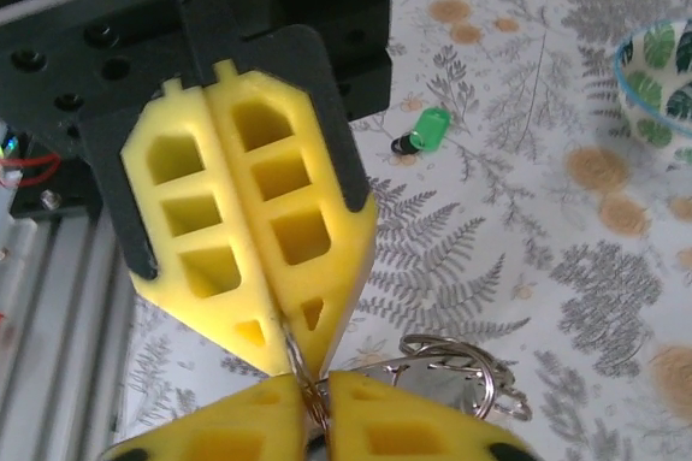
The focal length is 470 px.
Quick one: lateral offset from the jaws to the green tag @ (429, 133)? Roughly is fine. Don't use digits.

Right nine centimetres

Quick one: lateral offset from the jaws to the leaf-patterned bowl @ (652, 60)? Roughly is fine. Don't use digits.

Right twenty-five centimetres

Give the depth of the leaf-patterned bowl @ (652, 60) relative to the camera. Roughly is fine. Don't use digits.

Thirty-three centimetres

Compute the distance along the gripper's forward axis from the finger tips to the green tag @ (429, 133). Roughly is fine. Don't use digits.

Twenty-eight centimetres

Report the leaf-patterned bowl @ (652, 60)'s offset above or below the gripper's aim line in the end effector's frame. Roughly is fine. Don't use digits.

Up three centimetres

